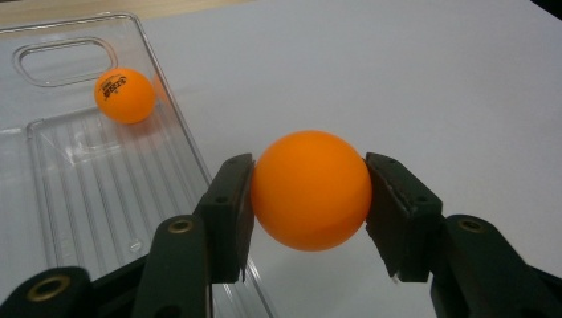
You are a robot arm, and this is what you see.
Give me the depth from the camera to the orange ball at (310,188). 2.8in.
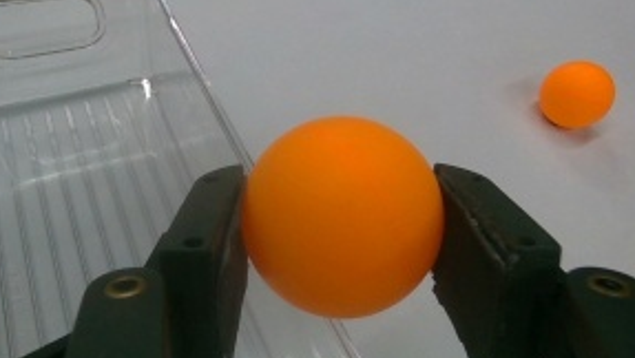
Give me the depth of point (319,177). 2.8in.
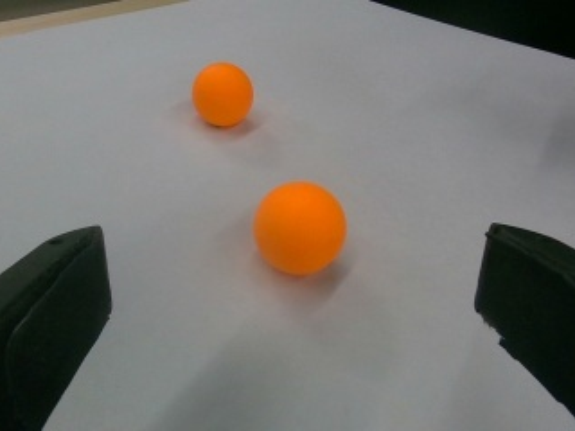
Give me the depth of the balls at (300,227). 6.1in.
